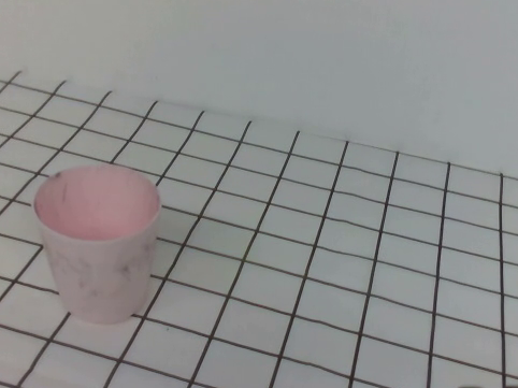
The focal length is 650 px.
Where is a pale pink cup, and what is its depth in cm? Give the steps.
Position in the image: (98, 213)
Endpoints: (86, 166), (128, 316)
Apparent size = √((128 - 86)² + (316 - 166)²) = 156 px
Actual size ≈ 10.0 cm
Depth = focal length · actual size / apparent size = 650 · 10.0 / 156 = 41.7 cm
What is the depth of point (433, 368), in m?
0.433
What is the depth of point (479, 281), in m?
0.499
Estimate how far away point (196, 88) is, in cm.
61.2
